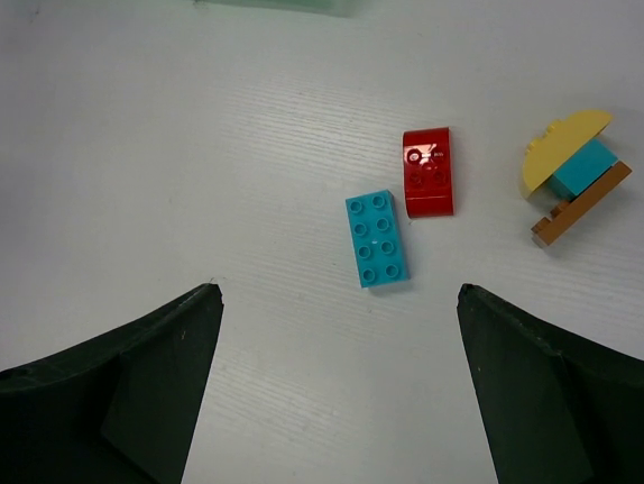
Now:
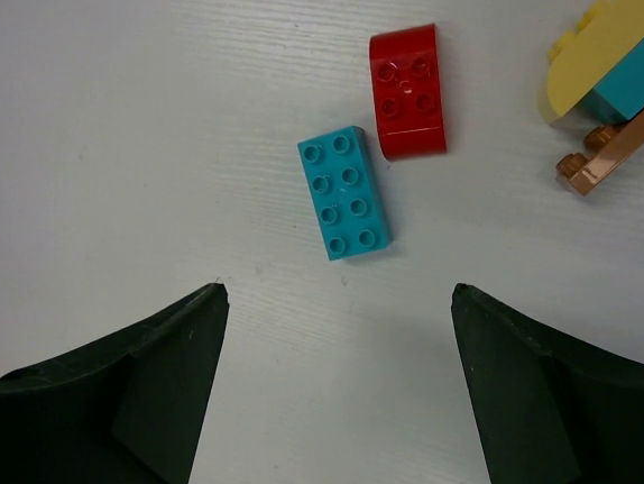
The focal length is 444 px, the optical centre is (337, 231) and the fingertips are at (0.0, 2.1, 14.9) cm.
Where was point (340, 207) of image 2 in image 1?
[373, 246]
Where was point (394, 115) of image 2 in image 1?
[417, 184]
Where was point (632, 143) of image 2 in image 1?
[578, 212]
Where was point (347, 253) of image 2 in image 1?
[375, 281]
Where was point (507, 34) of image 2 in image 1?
[498, 137]
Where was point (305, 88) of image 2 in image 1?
[353, 163]
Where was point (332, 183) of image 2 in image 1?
[369, 229]
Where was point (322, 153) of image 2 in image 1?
[363, 207]
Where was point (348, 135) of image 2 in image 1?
[383, 195]
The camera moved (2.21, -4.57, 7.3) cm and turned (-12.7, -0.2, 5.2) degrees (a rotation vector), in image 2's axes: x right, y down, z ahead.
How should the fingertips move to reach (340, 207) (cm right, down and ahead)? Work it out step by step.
Same point in image 1: (373, 246)
Lens distortion: small
Corrected for the turn = (373, 246) rotated by (12.7, 0.2, -5.2) degrees = (372, 143)
Parallax in y = 143 − 207 = -64 px
Pixels from centre = 143 − 231 = -88 px
Depth = (focal length × move down − pixels from centre × move ahead) ÷ parallax = (444 × (-4.57) − (-88) × 7.3) ÷ (-64) = (-2029.08 − (-642.4)) ÷ (-64) = -1386.68 ÷ (-64) = 21.7 cm
Right of the camera = (x − centre x) × depth ÷ focal length = (340 − 337) × 21.7 ÷ 444 = 0.1 cm
Down from the camera = (y − centre y) × depth ÷ focal length = (207 − 231) × 21.7 ÷ 444 = -1.2 cm
From the fingertips = (right, down, depth) − fingertips = (0.1, -1.2, 21.7) − (0.0, 2.1, 14.9) = (0.1, -3.3, 6.8) cm
Between the fingers? no
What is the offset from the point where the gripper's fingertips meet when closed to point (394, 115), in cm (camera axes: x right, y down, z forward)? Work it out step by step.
Same point in image 1: (417, 184)
Lens distortion: small
Corrected for the turn = (417, 184) rotated by (12.7, 0.2, -5.2) degrees = (413, 73)
Parallax in y = 73 − 115 = -42 px
Pixels from centre = 73 − 231 = -158 px
Depth = (focal length × move down − pixels from centre × move ahead) ÷ parallax = (444 × (-4.57) − (-158) × 7.3) ÷ (-42) = (-2029.08 − (-1153.4)) ÷ (-42) = -875.68 ÷ (-42) = 20.8 cm
Right of the camera = (x − centre x) × depth ÷ focal length = (394 − 337) × 20.8 ÷ 444 = 2.7 cm
Down from the camera = (y − centre y) × depth ÷ focal length = (115 − 231) × 20.8 ÷ 444 = -5.4 cm
From the fingertips = (right, down, depth) − fingertips = (2.7, -5.4, 20.8) − (0.0, 2.1, 14.9) = (2.7, -7.5, 5.9) cm
Between the fingers? no
